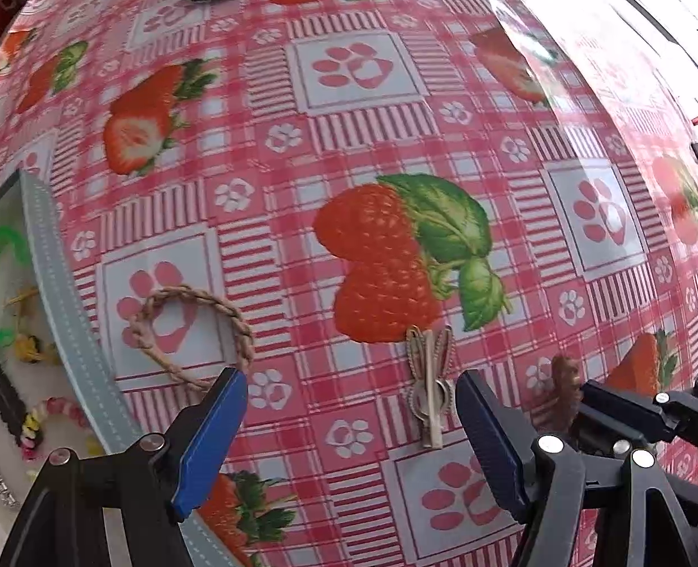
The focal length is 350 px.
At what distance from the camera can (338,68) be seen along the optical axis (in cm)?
18.0

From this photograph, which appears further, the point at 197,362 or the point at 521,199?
the point at 521,199

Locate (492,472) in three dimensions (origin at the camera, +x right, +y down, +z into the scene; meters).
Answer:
(0.039, 0.051, 0.078)

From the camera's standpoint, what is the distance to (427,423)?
14.1 centimetres

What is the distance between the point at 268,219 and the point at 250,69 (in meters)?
0.106

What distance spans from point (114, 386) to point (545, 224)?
23.8 cm

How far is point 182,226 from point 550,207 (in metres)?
0.195

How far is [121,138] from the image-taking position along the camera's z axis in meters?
0.167

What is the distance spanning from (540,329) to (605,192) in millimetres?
107

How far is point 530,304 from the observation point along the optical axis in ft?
0.509

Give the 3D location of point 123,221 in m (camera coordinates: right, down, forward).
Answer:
(-0.122, -0.033, 0.157)

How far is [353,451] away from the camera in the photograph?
5.50 inches

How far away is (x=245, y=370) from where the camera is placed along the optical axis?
0.144m

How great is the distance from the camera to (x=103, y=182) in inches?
6.34

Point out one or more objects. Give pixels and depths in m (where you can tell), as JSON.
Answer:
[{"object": "braided rope bracelet", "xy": [194, 330]}, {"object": "bead bracelet", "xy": [48, 420]}, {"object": "white jewelry tray", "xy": [70, 324], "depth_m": 0.125}, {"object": "metal rabbit-shaped hair clip", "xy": [428, 393], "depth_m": 0.145}]

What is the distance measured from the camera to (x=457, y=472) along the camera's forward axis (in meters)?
0.139

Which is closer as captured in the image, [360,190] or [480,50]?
[360,190]

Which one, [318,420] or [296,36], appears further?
[296,36]
